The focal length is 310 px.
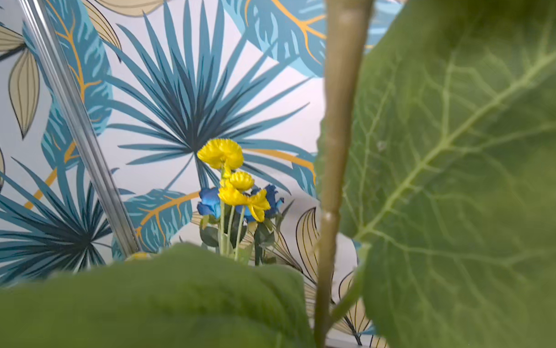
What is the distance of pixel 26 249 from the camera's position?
29.30 inches

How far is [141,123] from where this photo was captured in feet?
2.561

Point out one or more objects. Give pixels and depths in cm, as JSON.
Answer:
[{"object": "pompom", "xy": [220, 154], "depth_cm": 49.5}]

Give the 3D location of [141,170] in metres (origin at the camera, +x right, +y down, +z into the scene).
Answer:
(-0.344, -0.005, 0.841)

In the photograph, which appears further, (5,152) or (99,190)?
(99,190)

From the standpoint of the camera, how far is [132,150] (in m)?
0.824

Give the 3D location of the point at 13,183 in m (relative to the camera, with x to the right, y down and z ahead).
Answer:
(-0.555, 0.023, 0.726)

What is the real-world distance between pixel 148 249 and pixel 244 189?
62.0cm

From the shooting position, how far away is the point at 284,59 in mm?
590

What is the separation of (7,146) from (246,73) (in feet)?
1.719

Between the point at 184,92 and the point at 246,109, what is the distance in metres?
0.145

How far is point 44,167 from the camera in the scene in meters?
0.779

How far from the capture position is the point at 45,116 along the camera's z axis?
780mm

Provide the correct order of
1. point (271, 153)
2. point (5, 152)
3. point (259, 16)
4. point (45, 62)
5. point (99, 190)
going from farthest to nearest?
point (99, 190), point (45, 62), point (5, 152), point (271, 153), point (259, 16)

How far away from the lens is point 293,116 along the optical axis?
0.622 meters

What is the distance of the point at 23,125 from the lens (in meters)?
0.744

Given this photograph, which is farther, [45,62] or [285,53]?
[45,62]

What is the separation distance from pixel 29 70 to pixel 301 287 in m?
0.885
